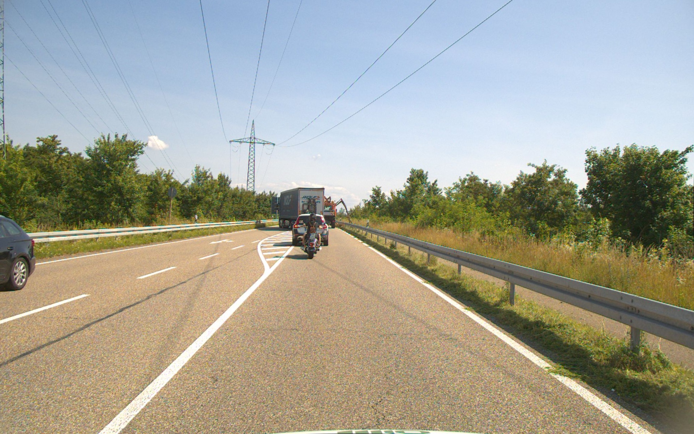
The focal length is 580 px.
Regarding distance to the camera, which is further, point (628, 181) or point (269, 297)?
point (628, 181)

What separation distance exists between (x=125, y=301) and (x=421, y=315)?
16.6 feet

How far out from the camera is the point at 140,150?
1487 inches

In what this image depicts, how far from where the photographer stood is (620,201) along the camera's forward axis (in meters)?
28.7

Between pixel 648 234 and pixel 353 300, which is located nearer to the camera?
pixel 353 300

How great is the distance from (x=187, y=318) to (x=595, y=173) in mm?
28673

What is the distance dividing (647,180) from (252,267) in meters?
20.0

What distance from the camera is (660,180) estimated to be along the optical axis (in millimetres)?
28598

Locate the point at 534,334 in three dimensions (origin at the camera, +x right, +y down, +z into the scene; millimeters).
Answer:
(2346, 1488, 7517)

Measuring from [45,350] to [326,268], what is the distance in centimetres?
1081

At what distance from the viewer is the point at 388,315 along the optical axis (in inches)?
354

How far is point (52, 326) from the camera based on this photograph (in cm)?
774

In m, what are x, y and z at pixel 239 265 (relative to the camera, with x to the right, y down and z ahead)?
(-3.38, 1.48, 17.44)

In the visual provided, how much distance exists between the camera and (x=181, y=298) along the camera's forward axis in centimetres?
1041

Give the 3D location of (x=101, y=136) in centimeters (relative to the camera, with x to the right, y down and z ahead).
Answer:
(-1590, -466, 3699)

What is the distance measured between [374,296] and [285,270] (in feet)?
18.3

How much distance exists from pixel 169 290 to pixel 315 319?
4.20m

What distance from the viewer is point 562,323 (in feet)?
25.4

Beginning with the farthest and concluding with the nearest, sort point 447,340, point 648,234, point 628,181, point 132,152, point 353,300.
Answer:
point 132,152 > point 628,181 > point 648,234 > point 353,300 > point 447,340

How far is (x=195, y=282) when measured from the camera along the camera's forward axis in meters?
12.9

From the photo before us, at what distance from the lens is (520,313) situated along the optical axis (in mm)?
8815

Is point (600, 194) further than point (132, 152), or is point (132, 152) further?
point (132, 152)

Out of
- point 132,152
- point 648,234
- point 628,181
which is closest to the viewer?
point 648,234
